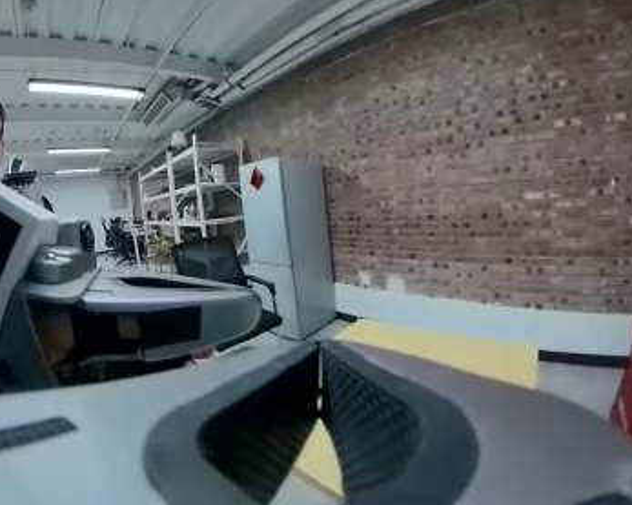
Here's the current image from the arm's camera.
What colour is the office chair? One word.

Black

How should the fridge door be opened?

Grip the edge or handle of the door firmly and pull it slowly, keeping the swing path clear.

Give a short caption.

Gripper view of a workspace with a brick wall

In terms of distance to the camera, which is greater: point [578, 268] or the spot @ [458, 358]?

Point [578, 268]

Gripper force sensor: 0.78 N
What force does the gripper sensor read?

The gripper force sensor reads 0.78 N.

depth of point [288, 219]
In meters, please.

Approximately 2.00 metres

